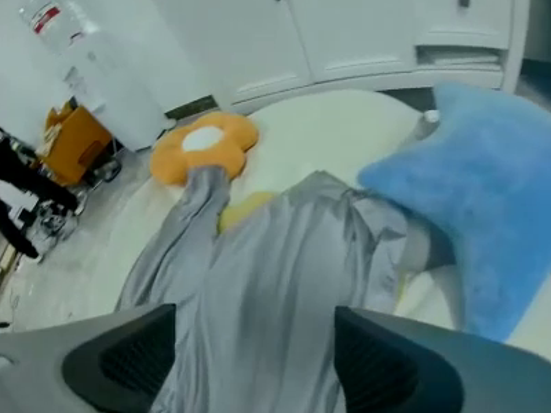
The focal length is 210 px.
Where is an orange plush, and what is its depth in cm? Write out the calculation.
Location: (216, 139)
Opposite edges: (153, 153), (257, 141)
Apparent size = √((257 − 153)² + (153 − 141)²) = 105 px
Physical size ≈ 27.7 cm
Distance from the camera = focal length × physical size ÷ apparent size = 210 × 27.7 ÷ 105 = 55.4 cm
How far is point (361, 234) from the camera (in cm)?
23.6
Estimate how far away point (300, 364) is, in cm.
17.7
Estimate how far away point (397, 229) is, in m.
0.246
